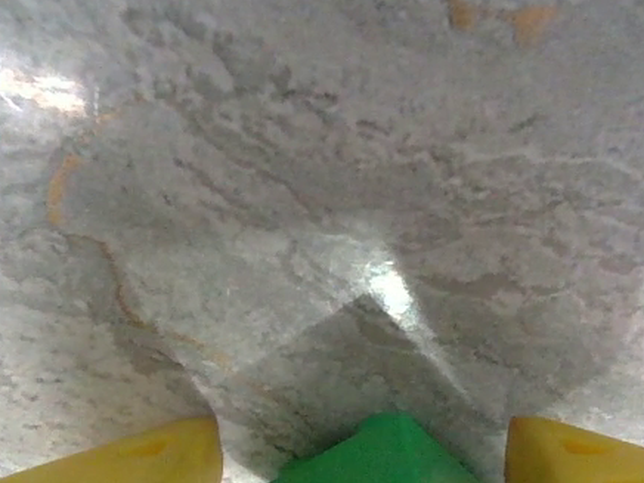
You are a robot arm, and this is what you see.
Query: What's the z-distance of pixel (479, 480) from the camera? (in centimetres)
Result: In this image, the depth of pixel (479, 480) is roughly 10.2 cm.
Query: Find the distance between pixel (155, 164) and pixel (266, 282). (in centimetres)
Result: The distance of pixel (155, 164) from pixel (266, 282) is about 2.1 cm.
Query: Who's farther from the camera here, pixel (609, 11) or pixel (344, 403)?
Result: Seen from the camera, of pixel (609, 11) and pixel (344, 403) the further one is pixel (344, 403).
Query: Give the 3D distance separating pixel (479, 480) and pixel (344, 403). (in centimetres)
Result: Pixel (344, 403) lies at a distance from pixel (479, 480) of about 3.2 cm.
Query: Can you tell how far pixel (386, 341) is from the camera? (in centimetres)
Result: The scene depth at pixel (386, 341) is 8.4 cm.
